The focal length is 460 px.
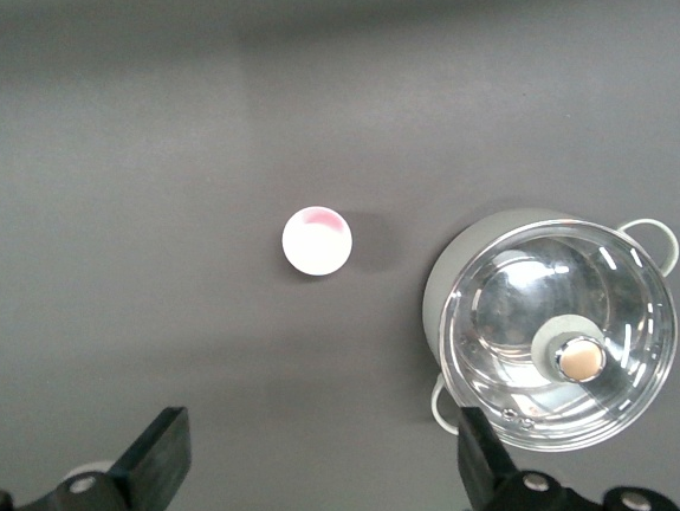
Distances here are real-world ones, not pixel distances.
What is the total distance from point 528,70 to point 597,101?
93mm

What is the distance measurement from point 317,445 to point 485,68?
53.9 centimetres

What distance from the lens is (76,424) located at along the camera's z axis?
64.7 centimetres

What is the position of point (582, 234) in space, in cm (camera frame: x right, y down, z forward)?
(24.7, -2.1, 46.1)

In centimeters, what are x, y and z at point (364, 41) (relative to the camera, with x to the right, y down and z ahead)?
(3.0, -25.7, 55.1)

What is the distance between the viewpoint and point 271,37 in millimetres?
556

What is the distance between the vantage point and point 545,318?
0.550 meters

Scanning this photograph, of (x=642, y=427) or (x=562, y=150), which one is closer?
(x=562, y=150)

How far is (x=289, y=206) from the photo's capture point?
58.7 centimetres

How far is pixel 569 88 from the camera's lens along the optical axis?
547mm

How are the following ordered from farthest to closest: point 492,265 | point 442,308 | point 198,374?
point 198,374 → point 492,265 → point 442,308

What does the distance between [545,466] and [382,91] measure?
21.63 inches

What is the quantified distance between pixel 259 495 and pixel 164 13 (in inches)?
25.69

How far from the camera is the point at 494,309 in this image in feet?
1.810

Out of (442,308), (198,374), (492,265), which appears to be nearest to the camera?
(442,308)

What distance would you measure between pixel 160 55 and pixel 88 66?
0.093 metres

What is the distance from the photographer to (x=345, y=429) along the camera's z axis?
2.065 ft

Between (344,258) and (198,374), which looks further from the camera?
(198,374)

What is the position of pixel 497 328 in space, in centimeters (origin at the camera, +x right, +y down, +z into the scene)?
(19.2, 8.9, 55.5)

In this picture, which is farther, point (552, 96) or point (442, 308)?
point (552, 96)

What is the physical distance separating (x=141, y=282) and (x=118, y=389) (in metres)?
0.160

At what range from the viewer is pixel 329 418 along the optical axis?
0.628 meters

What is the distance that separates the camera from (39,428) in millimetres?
650
